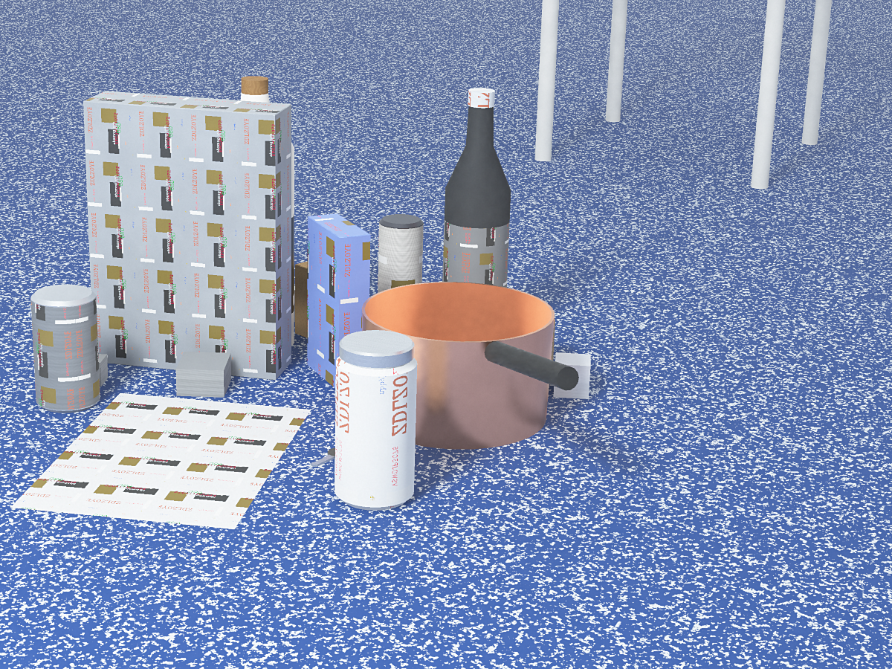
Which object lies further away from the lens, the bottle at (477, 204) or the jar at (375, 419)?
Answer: the bottle
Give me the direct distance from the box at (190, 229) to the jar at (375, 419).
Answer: ~42 centimetres
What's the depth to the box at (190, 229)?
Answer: ~183 centimetres
